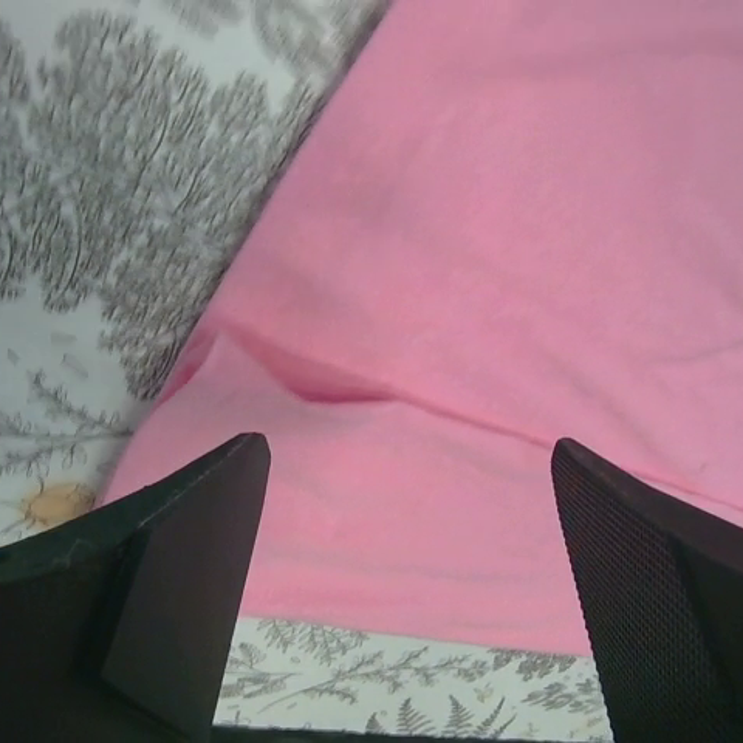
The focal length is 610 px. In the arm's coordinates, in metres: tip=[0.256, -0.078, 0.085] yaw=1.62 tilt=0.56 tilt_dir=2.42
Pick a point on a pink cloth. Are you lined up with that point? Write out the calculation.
Pink cloth: pixel (613, 225)
Spot straight below the gripper: (325, 340)
Error right in the picture ≈ 0.114 m
Error up in the picture ≈ 0.029 m
Picture right, in the arm's axes = (cos(yaw), sin(yaw)) = (cos(1.62), sin(1.62)) = (-0.049, 0.999)
Picture up, in the arm's axes = (-sin(yaw), cos(yaw)) = (-0.999, -0.049)
Move = error right × picture right + error up × picture up = 0.114 × (-0.049, 0.999) + 0.029 × (-0.999, -0.049) = (-0.035, 0.112) m
Target = tip + move = (0.256, -0.078) + (-0.035, 0.112) = (0.221, 0.034) m
Distance to move = √((-0.035)² + 0.112²) = 0.117 m
Lined up (within 0.02 m)? 0.117 ≥ 0.02, so no
